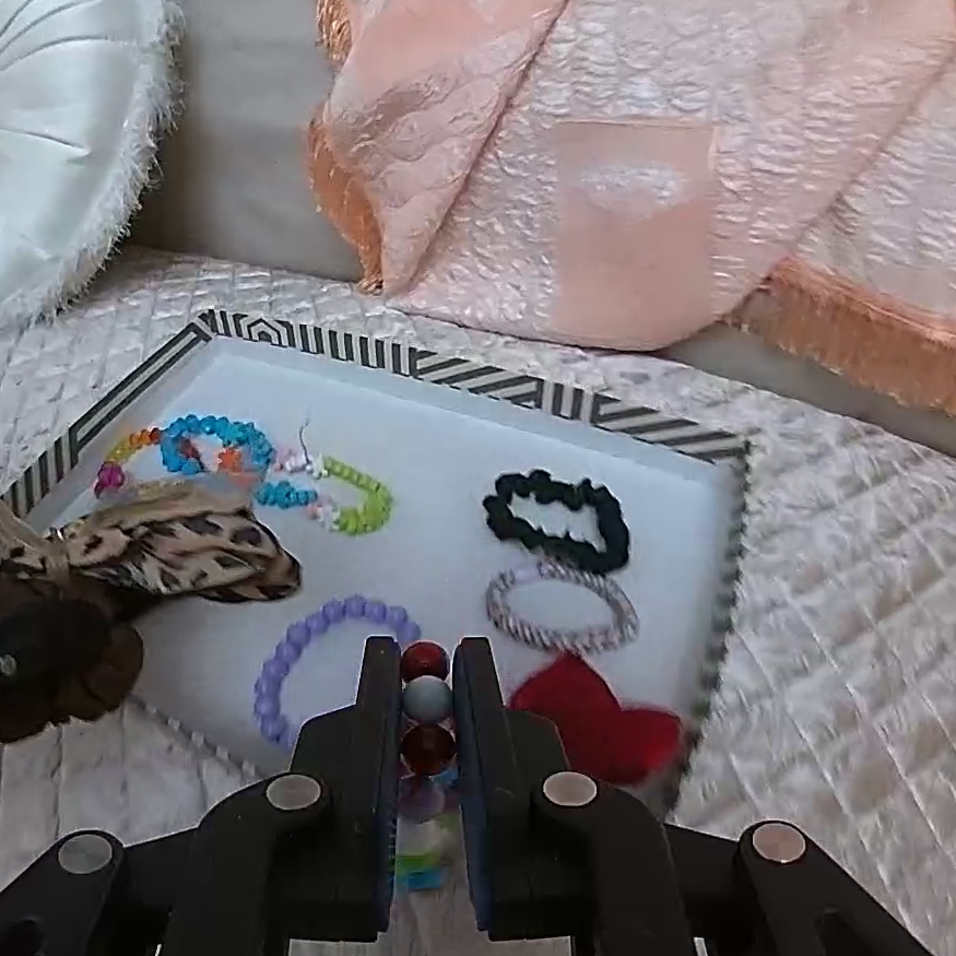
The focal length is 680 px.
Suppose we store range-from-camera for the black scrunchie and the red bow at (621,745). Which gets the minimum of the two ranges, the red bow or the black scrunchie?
the red bow
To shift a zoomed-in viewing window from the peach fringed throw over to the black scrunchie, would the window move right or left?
left
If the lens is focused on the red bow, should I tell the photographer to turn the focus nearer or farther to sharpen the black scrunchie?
farther
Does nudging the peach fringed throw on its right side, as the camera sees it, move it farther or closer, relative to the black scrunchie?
closer
